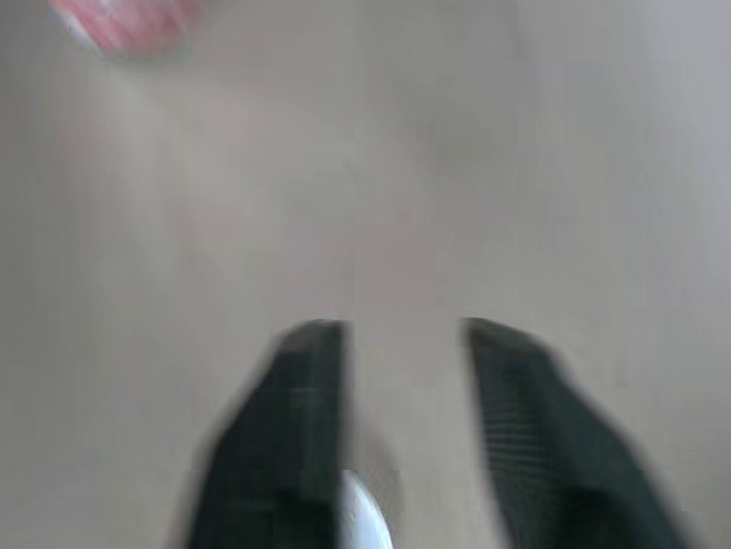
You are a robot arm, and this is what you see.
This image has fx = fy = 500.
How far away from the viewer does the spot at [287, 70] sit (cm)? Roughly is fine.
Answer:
It's about 18 centimetres away.
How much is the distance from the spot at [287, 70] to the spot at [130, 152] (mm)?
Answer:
My estimate is 63 millimetres.
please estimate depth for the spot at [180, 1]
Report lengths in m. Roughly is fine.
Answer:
I'd say 0.17 metres.
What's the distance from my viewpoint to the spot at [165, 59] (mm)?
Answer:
178 millimetres, roughly.
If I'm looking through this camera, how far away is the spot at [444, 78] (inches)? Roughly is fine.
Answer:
8 inches.
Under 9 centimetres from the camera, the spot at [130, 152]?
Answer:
No.
